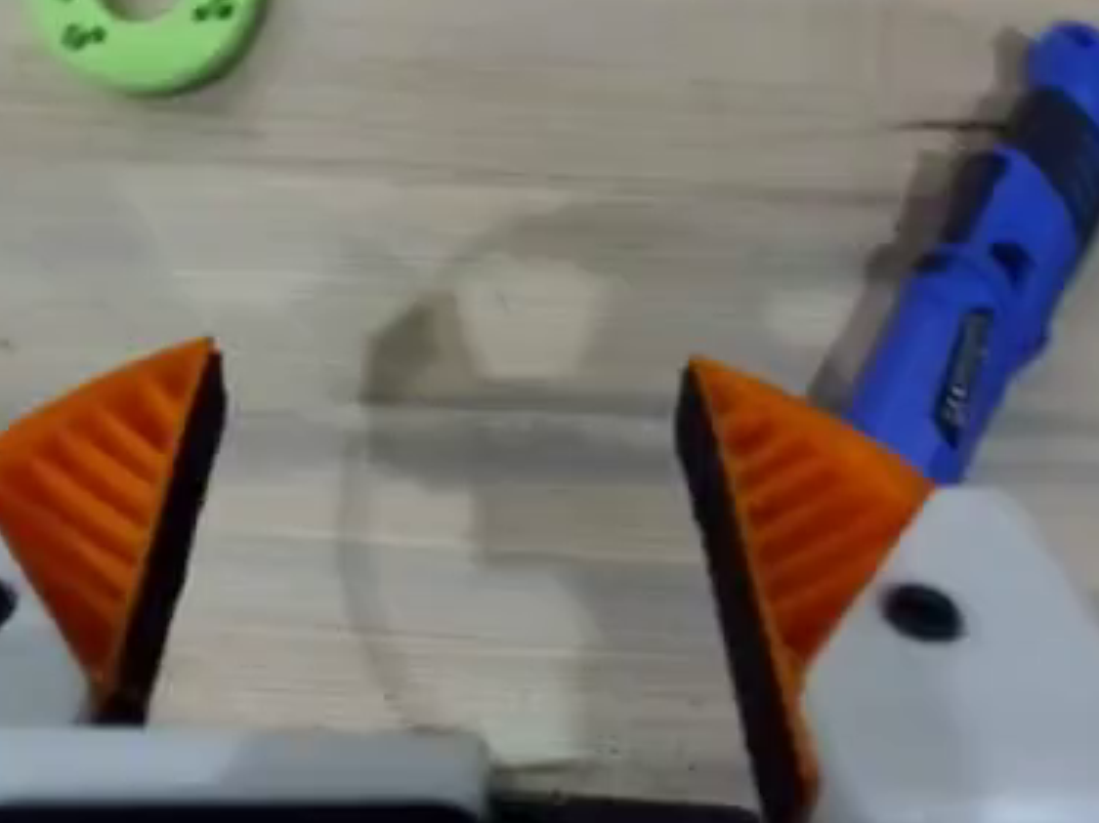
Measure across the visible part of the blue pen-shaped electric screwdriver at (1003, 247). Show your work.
True span ≈ 4.7 cm
Opposite edges: (944, 215), (1067, 283)
Span in pixels = √((1067 − 944)² + (283 − 215)²) = 141 px
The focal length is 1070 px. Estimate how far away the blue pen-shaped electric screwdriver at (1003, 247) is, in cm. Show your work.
Depth = focal length × true span ÷ span in pixels = 1070 × 4.7 ÷ 141 = 35.7 cm
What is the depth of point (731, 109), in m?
0.416
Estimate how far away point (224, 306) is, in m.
0.429
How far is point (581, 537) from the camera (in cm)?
42.8
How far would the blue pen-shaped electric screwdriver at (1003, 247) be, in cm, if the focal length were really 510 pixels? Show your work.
Depth = focal length × true span ÷ span in pixels = 510 × 4.7 ÷ 141 = 17.0 cm
